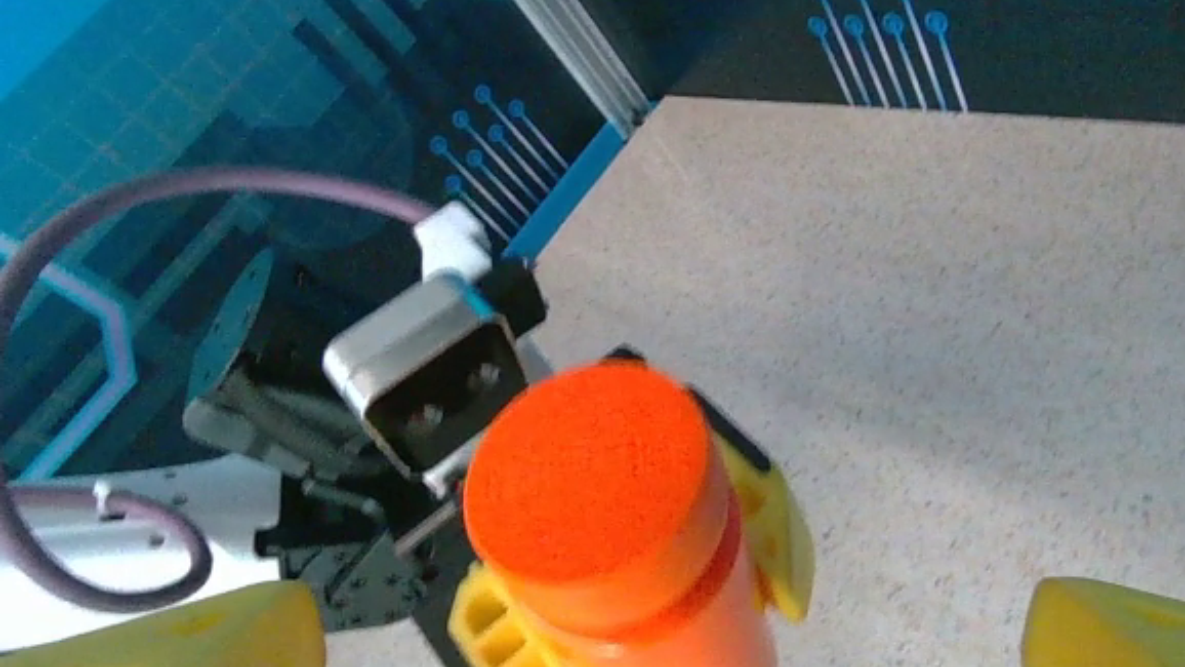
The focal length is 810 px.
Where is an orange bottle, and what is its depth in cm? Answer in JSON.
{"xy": [603, 518], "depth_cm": 14.5}
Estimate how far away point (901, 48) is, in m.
0.62
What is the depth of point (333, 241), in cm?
78.3
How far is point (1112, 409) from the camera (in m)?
0.44
